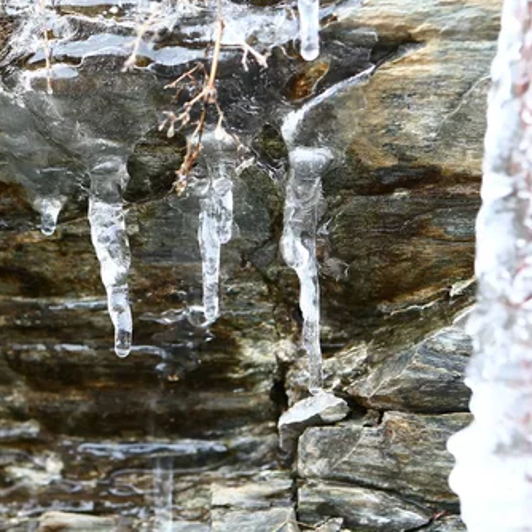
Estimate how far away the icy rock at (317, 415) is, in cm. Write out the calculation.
Opposite edges: (279, 444), (346, 401)
Real size ≈ 20.0 cm
Apparent size = √((346 - 279)² + (444 - 401)²) = 80 px
Focal length ≈ 1020 px
Distance from the camera = focal length × real size / apparent size = 1020 × 20.0 / 80 = 255.0 cm
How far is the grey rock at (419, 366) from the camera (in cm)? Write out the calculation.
Opposite edges: (347, 391), (470, 391)
Real size ≈ 28.4 cm
Apparent size = 470 - 347 = 123 px
Distance from the camera = focal length × real size / apparent size = 1020 × 28.4 / 123 = 235.5 cm
